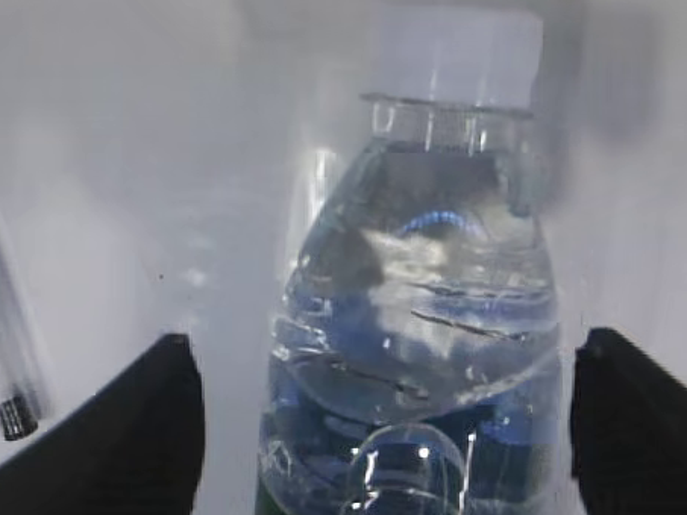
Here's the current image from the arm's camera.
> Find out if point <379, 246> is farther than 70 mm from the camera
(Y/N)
Y
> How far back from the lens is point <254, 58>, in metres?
About 0.168 m.
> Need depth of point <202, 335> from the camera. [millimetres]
It's about 190 mm away.
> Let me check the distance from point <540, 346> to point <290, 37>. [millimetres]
It comes to 94 mm.
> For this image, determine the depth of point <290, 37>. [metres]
Its depth is about 0.166 m.
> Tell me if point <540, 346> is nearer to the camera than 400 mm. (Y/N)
Y
